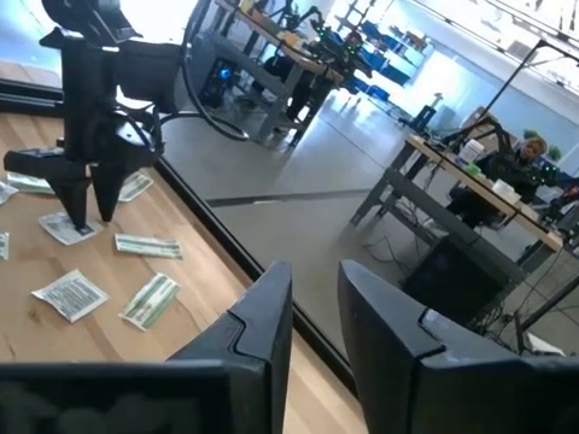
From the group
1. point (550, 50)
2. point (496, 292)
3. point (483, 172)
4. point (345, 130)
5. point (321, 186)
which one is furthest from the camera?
point (345, 130)

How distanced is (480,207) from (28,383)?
298.7cm

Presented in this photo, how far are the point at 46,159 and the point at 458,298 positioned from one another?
2671 millimetres

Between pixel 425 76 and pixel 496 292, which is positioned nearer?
pixel 496 292

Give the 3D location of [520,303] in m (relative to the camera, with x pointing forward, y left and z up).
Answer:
(3.226, -1.896, -0.708)

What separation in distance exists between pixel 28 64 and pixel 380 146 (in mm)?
4220

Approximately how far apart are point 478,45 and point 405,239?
7.636 feet

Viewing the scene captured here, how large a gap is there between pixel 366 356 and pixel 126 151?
415mm

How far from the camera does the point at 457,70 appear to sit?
4.18 metres

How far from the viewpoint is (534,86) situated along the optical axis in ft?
13.37

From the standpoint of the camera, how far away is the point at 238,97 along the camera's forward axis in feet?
12.36

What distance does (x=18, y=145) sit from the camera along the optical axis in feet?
1.76

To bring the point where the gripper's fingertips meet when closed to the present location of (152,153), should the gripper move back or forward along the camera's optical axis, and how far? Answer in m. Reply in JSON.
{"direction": "forward", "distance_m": 0.331}

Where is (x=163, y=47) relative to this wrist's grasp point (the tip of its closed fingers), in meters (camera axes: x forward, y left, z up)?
(0.303, 0.144, 0.197)

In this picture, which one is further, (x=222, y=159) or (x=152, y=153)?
(x=222, y=159)

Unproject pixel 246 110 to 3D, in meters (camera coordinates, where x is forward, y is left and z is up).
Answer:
(3.776, 0.414, 1.029)

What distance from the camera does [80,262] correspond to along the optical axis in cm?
43.4

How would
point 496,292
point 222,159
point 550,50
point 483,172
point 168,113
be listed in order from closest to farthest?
point 168,113 → point 496,292 → point 483,172 → point 222,159 → point 550,50

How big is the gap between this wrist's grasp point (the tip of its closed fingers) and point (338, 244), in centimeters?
277.7

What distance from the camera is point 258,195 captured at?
2807 mm

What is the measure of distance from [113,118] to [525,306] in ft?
11.75

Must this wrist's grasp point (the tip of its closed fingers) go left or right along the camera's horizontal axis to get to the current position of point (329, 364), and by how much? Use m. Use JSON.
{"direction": "right", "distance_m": 0.043}

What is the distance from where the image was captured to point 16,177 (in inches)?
19.03

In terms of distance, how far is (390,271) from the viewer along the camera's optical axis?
293.2 cm

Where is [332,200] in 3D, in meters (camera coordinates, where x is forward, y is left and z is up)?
(3.454, -0.373, 0.144)

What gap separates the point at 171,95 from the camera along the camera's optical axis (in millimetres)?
422

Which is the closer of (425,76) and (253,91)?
(253,91)
